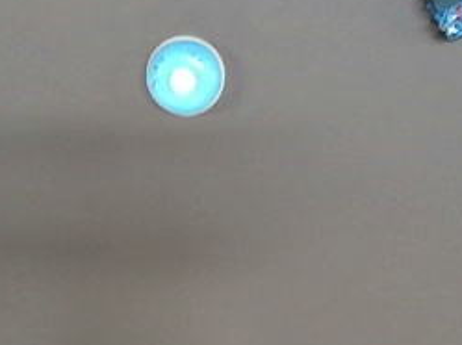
For my lab report, what is the width of the small blue disc at [184, 76]? 59 millimeters
Tell me the distance between the camera and the small blue disc at [184, 76]. 550 millimeters
